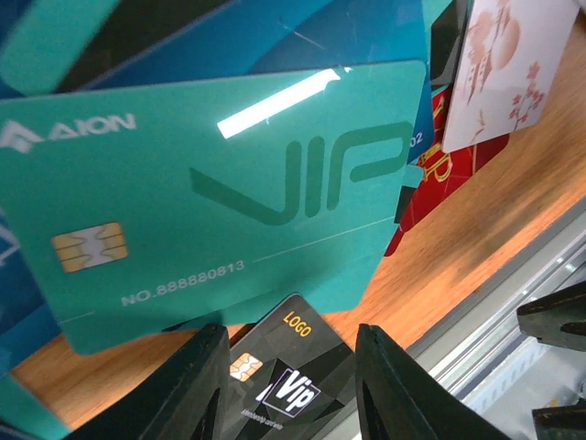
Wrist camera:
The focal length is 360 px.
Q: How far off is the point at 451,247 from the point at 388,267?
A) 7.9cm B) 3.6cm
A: B) 3.6cm
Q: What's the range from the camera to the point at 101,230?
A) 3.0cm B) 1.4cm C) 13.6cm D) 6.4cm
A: D) 6.4cm
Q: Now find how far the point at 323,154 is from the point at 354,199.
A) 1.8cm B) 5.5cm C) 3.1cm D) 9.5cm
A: A) 1.8cm
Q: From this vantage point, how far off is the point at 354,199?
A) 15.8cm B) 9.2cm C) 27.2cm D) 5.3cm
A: B) 9.2cm
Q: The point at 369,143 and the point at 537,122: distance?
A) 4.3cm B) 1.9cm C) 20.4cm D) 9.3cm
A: D) 9.3cm
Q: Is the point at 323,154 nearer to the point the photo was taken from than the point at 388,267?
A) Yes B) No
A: A) Yes
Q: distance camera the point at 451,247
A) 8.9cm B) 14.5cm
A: B) 14.5cm
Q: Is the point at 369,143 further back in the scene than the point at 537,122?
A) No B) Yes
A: A) No
